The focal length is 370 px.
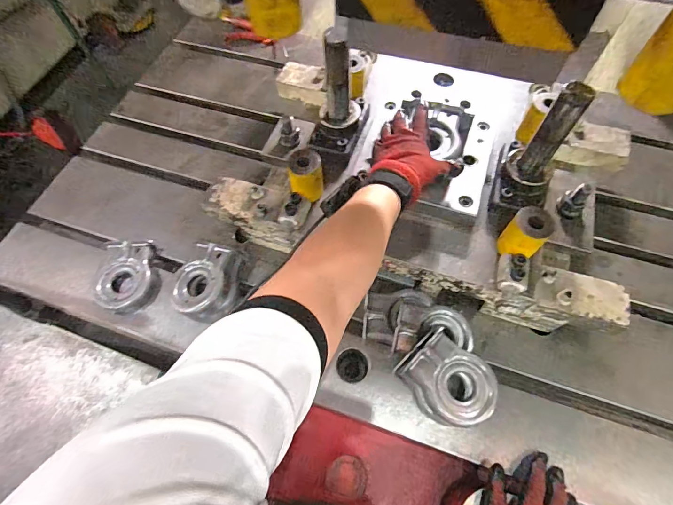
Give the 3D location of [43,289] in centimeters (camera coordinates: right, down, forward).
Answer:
(-56.6, 7.2, 70.7)

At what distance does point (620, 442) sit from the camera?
0.51 metres

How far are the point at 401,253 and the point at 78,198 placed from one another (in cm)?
68.1

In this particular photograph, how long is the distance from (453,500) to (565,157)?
0.60 meters

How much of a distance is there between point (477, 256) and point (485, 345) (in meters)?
0.16

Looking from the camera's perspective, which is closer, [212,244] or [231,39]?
[212,244]

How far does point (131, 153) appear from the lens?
781mm

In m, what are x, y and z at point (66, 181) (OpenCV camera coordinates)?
(-0.564, -0.148, 0.763)

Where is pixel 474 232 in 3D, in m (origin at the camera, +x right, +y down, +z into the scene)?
(0.208, -0.031, 0.550)

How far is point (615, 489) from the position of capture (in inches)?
19.39

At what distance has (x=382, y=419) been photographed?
1.779 ft

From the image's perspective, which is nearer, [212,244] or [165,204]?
[212,244]

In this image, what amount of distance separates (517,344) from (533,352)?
0.090 ft

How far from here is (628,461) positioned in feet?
1.65

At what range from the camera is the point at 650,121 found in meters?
0.80

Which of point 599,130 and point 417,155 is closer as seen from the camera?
point 417,155

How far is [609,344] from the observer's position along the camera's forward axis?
0.57 meters

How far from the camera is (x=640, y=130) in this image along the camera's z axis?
31.74 inches

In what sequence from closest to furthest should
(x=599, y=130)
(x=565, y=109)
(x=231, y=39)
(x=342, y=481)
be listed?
(x=565, y=109) → (x=342, y=481) → (x=599, y=130) → (x=231, y=39)

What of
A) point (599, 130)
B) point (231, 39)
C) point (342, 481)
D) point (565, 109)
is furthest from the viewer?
point (231, 39)

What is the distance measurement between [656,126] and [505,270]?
24.79 inches

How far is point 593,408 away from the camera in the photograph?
571 mm

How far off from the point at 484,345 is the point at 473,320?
42 millimetres
